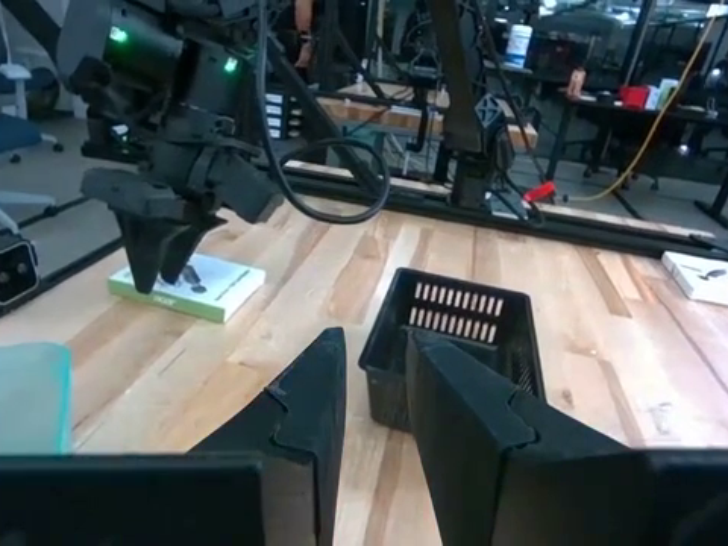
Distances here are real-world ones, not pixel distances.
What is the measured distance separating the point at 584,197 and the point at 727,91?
4.190 feet

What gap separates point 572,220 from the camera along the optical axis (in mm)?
752

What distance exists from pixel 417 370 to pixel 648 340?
1.550 ft

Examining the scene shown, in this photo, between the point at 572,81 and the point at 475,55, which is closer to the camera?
the point at 475,55

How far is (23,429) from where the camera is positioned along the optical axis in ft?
0.925

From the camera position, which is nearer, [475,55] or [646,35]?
[475,55]

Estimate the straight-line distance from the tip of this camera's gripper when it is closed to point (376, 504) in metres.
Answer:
0.203

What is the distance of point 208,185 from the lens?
388 mm

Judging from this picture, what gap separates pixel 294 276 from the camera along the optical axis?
512 mm

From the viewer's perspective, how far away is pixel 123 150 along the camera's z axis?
2.634 ft

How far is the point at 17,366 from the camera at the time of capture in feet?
0.836

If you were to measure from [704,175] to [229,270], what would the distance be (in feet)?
14.570

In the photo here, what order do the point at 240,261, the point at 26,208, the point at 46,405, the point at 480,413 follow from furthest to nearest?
the point at 26,208, the point at 240,261, the point at 46,405, the point at 480,413

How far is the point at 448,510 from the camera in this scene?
3.20 inches

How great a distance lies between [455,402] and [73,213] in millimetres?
3031

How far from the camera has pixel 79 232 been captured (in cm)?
242.5

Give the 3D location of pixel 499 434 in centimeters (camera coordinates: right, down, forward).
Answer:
(1.7, 2.1, 6.4)

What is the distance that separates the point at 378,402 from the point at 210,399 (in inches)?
4.56

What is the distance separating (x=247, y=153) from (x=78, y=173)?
133.97 inches

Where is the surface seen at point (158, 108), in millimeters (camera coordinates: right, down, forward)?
(-155, -124, 362)

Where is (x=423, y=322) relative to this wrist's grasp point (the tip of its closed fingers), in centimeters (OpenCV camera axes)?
(4.7, 2.6, 32.8)

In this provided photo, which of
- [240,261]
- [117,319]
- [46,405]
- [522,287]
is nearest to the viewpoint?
[46,405]

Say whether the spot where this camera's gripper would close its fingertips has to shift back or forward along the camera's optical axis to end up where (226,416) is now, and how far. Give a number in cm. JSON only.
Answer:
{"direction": "forward", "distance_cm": 21.2}

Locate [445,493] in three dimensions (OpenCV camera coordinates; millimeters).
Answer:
(13, 36, 83)

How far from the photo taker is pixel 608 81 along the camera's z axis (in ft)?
12.189

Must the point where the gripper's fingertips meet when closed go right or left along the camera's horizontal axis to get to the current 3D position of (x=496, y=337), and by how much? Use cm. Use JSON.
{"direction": "right", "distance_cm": 10.7}

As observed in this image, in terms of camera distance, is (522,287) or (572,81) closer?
(522,287)
